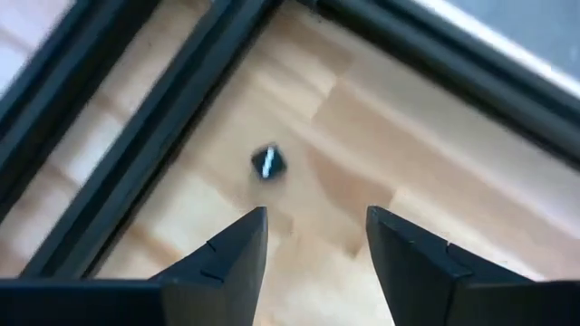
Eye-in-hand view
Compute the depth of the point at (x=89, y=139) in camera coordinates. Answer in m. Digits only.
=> 0.149
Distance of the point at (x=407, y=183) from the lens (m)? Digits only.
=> 0.145
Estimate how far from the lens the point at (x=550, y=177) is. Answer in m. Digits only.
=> 0.145
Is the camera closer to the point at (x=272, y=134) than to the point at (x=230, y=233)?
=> Nope
